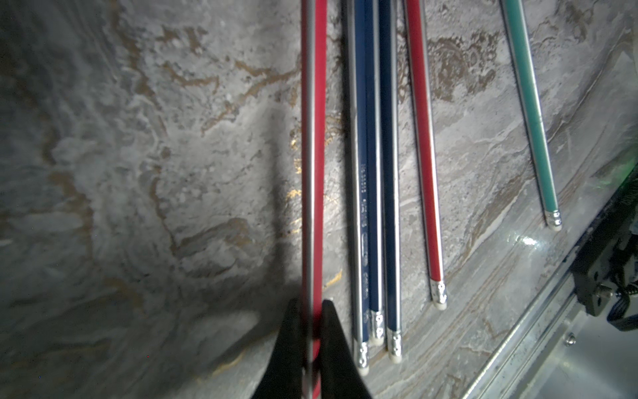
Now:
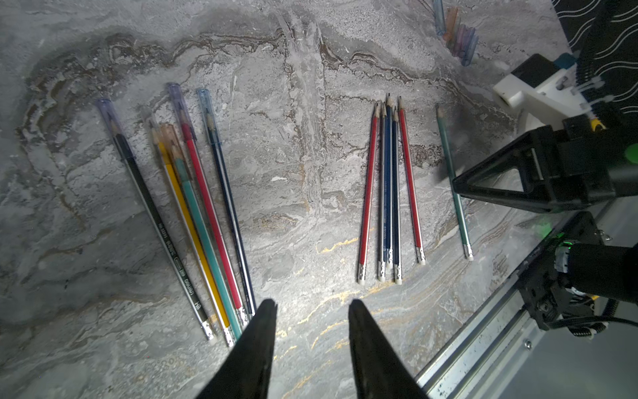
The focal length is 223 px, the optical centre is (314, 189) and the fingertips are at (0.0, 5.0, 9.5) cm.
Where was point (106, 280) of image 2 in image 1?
out of view
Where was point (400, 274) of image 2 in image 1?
[399, 337]
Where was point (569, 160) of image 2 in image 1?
out of view
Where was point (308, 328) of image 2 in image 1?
out of view
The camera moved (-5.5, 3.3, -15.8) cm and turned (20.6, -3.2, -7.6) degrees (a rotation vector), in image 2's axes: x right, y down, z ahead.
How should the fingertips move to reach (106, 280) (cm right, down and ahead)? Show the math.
Same point in image 1: out of view, so can't triangulate
Depth: about 16.7 cm
Right of the camera: about -15.6 cm
Down from the camera: about 6.5 cm
From the fingertips = (right, down, depth) - fingertips = (-15.6, 6.5, 16.7) - (0.0, 5.0, 9.5) = (-15.6, 1.5, 7.2) cm
Would closing now pinch that exact spot? no
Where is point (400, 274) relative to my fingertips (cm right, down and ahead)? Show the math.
Same point in image 1: (399, 337)
Lens distortion: small
With the camera's turn undone = (399, 337) rotated by (-20.6, 3.2, 7.6) degrees = (418, 525)
Shift in y = 525 - 274 = 251 px
Pixels from centre = 525 - 189 = 336 px
Depth = (focal length * move down - pixels from centre * move ahead) / shift = (223 * 3.3 - 336 * (-15.8)) / 251 = (735.9 - (-5308.8)) / 251 = 6044.7 / 251 = 24.1 cm
Right of the camera: about 9.4 cm
Down from the camera: about 8.6 cm
From the fingertips = (right, down, depth) - fingertips = (9.4, 8.6, 24.1) - (0.0, 5.0, 9.5) = (9.4, 3.6, 14.6) cm
Would closing now pinch that exact spot? no
